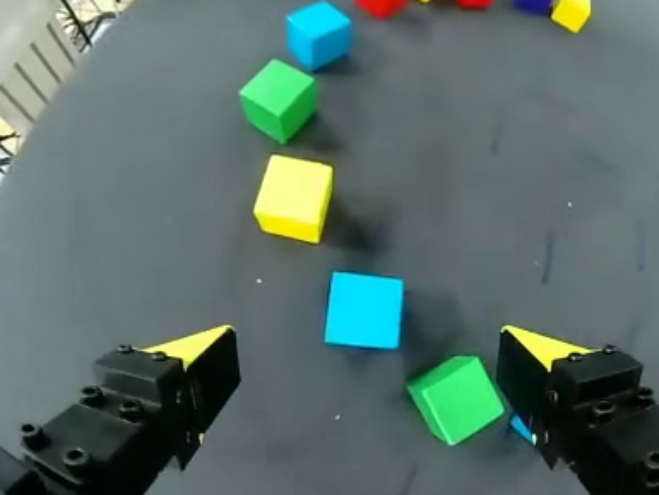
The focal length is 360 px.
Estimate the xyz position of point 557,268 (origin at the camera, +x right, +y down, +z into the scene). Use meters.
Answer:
(0.132, 0.015, 0.182)

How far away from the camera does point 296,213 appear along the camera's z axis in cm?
15.9

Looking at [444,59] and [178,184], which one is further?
[444,59]

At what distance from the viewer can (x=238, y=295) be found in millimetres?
180

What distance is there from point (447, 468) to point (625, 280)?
0.538 ft

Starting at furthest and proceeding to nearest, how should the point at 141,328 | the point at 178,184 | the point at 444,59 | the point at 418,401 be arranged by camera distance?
the point at 444,59 → the point at 178,184 → the point at 141,328 → the point at 418,401

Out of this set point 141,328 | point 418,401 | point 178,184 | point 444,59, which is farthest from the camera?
point 444,59

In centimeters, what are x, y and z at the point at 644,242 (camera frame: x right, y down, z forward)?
(22.1, 0.4, 18.5)

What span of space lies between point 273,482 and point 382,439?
0.199 ft

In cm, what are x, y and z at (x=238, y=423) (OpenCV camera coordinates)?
(-4.8, 8.9, 16.3)

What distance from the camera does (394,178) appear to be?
0.644ft

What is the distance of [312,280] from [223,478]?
0.119 m

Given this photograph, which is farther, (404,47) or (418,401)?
(404,47)

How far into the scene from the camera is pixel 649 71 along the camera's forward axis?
231 mm

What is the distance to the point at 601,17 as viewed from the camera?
24.9cm

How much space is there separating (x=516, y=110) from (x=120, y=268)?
0.886 feet

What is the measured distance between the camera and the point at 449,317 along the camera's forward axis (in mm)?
177

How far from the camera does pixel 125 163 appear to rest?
0.653 feet

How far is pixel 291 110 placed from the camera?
179 mm

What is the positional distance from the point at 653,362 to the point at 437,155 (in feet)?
0.691

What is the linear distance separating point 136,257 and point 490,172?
0.697ft

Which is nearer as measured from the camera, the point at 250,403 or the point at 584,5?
the point at 250,403

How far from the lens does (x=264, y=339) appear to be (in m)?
0.174
